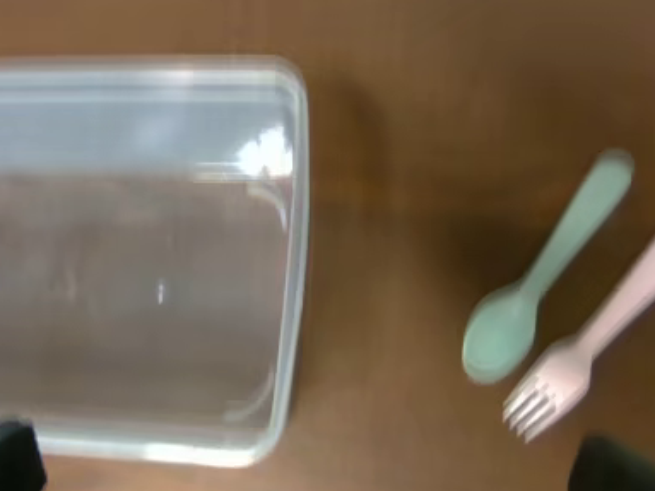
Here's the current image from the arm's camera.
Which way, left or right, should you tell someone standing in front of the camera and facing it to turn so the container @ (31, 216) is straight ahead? Right
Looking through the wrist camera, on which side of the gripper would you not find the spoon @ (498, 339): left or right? Left
